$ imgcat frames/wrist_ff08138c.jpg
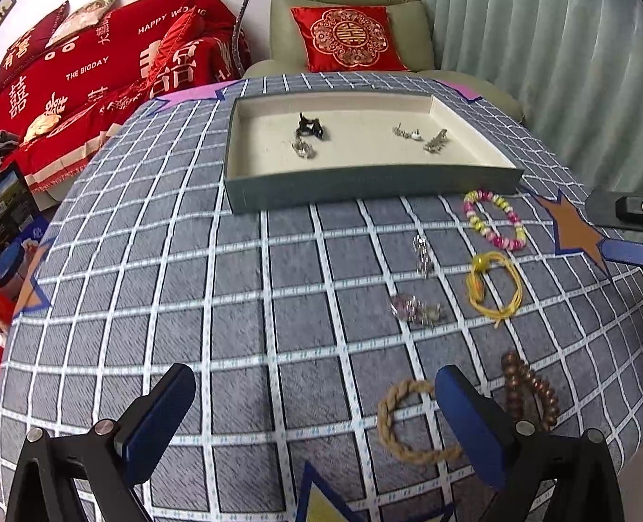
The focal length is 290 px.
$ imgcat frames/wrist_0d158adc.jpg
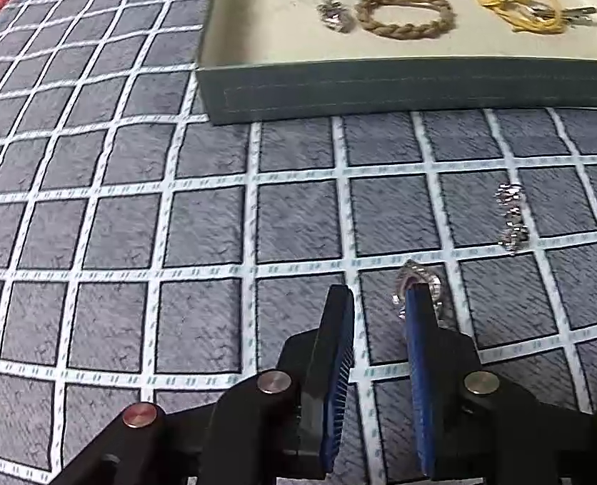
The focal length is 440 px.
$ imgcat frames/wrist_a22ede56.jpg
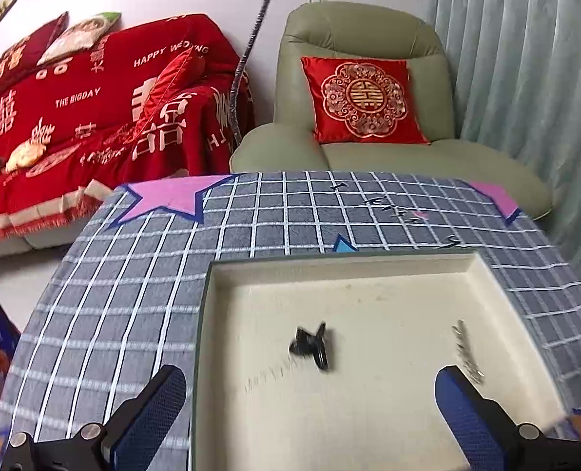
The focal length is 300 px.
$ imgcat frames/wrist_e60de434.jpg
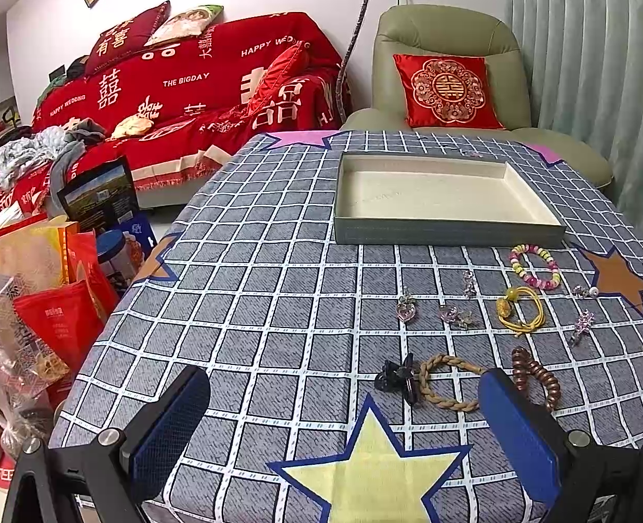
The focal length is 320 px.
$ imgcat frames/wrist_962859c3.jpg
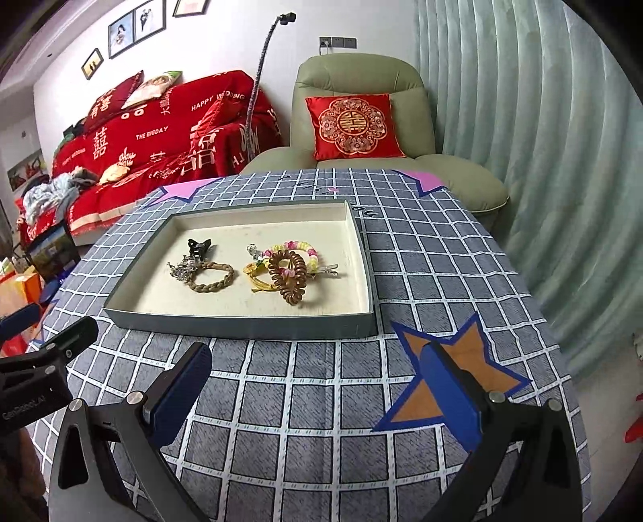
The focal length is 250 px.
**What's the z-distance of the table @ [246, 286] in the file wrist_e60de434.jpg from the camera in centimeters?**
32.1

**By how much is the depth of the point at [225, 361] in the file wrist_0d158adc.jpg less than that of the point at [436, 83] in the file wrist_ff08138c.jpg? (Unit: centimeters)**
39.7

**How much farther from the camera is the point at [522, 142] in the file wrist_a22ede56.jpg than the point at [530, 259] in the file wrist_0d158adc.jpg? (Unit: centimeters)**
69.5

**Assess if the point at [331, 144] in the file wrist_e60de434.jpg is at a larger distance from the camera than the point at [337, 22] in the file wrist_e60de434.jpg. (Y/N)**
N.

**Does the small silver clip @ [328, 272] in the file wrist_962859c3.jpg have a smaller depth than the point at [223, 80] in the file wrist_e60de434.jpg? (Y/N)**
Y.

